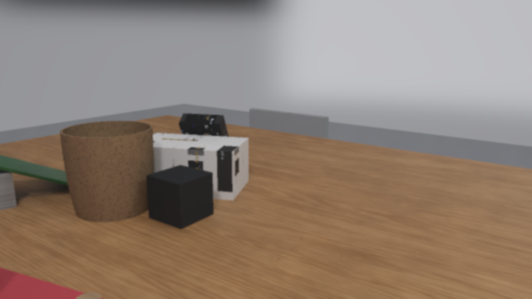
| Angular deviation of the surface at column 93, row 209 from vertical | 8° |
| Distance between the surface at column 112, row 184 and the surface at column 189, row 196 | 8 cm |
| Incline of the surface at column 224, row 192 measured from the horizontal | 90° |
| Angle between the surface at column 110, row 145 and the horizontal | 90° |
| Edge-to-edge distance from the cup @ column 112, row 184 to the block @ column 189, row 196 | 1 cm |
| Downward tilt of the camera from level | 14° |
